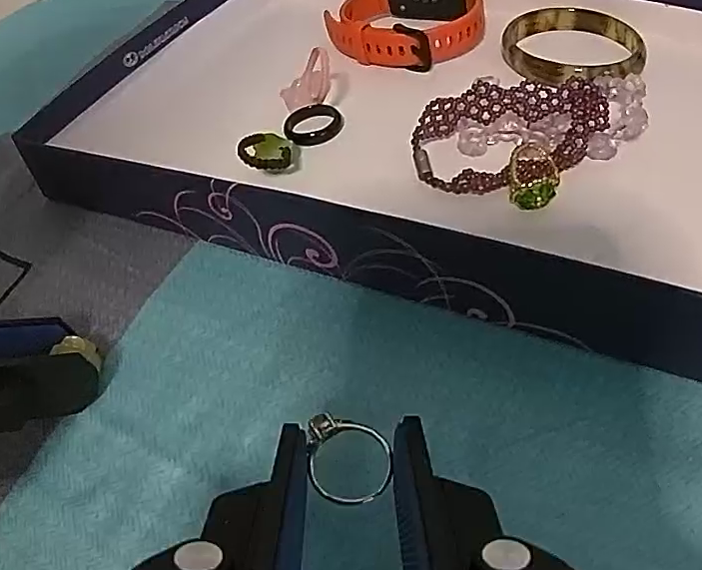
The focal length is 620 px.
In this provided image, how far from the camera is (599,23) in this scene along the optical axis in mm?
242

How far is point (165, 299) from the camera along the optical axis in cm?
18.4

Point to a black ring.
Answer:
[313, 124]

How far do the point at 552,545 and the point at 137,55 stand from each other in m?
0.260

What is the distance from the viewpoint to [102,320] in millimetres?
183

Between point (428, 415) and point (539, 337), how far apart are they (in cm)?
3.5

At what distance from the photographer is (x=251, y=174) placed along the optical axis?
0.709 ft

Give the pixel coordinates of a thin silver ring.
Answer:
[348,467]

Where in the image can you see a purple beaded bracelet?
[501,129]

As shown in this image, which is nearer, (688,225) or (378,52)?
(688,225)

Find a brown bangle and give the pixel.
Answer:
(574, 45)

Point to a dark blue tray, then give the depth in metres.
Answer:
[542, 299], 0.138 metres

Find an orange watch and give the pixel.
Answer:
[406,15]

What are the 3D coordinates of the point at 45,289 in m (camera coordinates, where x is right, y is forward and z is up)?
(-0.109, 0.199, -0.002)

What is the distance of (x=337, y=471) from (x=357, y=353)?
0.109 ft

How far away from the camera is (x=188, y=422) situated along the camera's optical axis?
0.501 ft

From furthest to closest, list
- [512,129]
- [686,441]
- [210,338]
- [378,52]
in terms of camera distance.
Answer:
[378,52] > [512,129] > [210,338] > [686,441]

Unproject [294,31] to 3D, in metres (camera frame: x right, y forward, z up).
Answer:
(-0.029, 0.291, 0.129)

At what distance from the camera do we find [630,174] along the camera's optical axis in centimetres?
18.3

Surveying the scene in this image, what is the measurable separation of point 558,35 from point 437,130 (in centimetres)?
9.9

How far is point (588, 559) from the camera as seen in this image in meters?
0.111

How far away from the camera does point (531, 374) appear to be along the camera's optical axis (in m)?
0.144

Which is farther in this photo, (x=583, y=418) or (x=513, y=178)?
(x=513, y=178)
